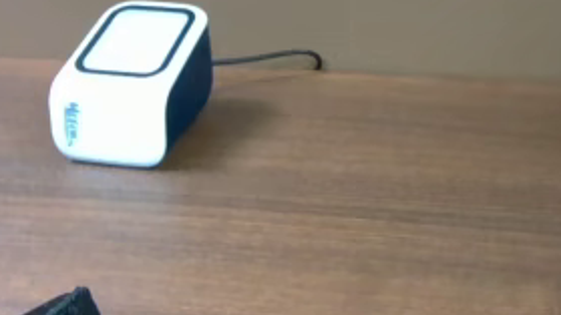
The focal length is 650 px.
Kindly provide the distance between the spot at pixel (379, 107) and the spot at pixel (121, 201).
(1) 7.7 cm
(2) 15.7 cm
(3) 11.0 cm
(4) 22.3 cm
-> 4
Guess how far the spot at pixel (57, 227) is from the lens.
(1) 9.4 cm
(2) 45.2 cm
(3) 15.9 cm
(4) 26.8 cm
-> 2
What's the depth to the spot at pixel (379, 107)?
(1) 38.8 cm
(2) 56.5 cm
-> 2
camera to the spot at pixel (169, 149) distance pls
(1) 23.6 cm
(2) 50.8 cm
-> 2
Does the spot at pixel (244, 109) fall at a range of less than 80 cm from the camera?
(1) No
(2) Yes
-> 2
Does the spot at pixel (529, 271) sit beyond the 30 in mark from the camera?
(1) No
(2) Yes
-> 1
